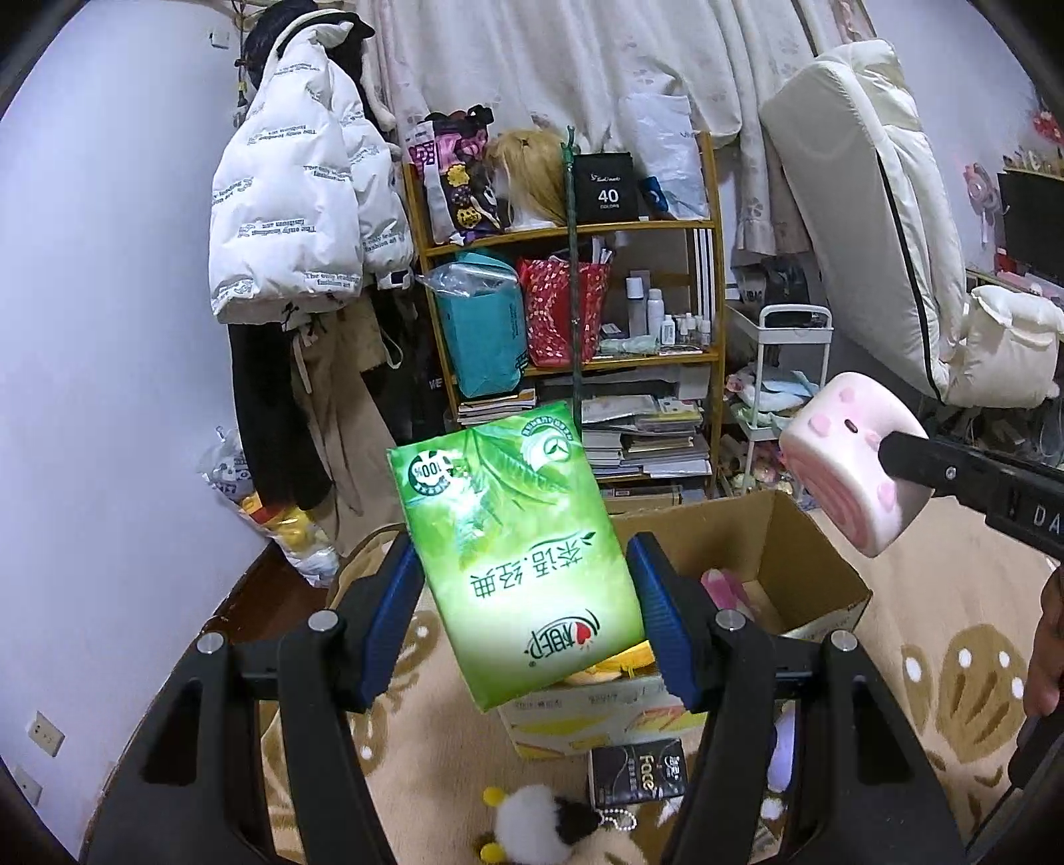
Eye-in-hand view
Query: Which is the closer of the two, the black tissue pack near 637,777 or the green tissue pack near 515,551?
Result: the green tissue pack
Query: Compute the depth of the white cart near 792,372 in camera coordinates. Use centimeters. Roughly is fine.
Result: approximately 92 cm
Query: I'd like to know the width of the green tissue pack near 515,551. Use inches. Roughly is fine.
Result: approximately 2 in
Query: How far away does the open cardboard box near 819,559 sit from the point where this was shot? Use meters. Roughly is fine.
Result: approximately 0.24 m
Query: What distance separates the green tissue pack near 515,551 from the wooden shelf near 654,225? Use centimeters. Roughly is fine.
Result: approximately 89 cm
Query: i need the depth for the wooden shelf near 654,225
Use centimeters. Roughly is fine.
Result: approximately 78 cm
